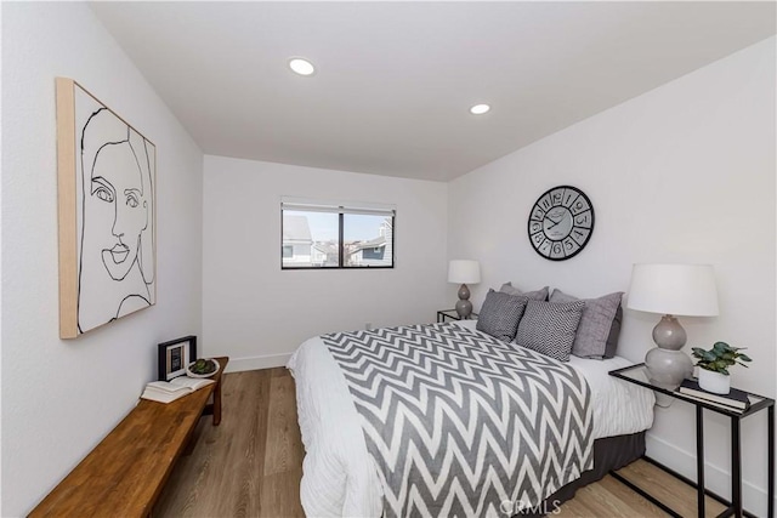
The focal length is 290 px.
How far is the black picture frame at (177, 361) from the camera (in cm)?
201.6
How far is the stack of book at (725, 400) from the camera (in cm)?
141.3
